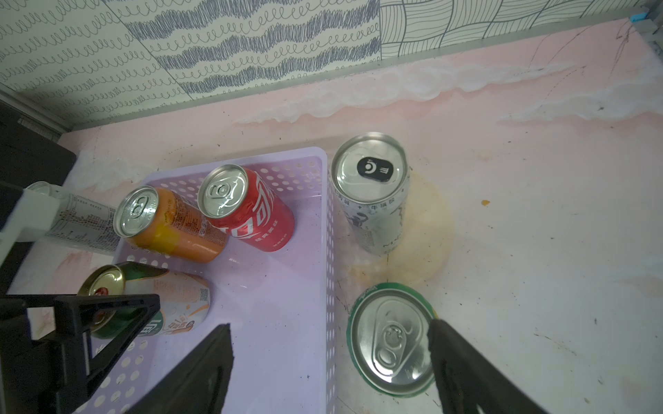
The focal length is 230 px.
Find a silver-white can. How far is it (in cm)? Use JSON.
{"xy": [369, 164], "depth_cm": 16.3}
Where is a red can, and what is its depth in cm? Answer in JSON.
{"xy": [240, 204], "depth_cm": 21.5}
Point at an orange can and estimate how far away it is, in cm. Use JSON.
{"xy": [160, 223], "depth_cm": 23.8}
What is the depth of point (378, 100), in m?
0.37
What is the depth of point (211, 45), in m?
0.41
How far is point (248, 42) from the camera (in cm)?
40.6
